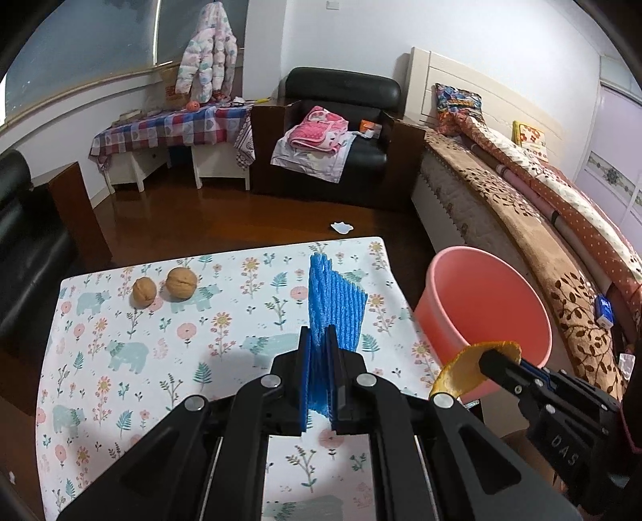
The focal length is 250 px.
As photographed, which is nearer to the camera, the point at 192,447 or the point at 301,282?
the point at 192,447

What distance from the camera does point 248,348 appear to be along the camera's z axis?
23.9cm

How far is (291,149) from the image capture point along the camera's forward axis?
114.9cm

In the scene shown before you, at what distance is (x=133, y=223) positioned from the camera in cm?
117.4

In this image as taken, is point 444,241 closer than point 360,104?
Yes

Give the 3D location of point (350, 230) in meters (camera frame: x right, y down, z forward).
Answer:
(0.156, -0.208, 1.232)

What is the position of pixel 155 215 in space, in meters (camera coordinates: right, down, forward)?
(-0.990, -0.340, 1.235)

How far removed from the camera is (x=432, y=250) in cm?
119.9

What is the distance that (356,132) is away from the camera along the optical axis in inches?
51.68

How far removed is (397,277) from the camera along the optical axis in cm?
104.5

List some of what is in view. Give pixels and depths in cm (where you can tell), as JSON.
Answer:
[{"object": "table", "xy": [120, 385], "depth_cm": 17.8}, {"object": "bed", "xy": [542, 209]}, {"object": "blue foam net sleeve", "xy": [335, 305]}, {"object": "black armchair", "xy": [341, 132], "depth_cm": 119.8}, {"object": "white scrap", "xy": [341, 227], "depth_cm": 124.3}]

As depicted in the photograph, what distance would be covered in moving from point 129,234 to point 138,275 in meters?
1.21

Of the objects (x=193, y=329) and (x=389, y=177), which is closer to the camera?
(x=193, y=329)

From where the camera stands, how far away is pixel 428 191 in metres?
1.12

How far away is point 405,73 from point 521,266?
1.72m

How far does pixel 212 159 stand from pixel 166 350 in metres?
1.43

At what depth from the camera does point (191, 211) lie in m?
1.28

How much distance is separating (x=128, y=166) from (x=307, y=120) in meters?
1.31
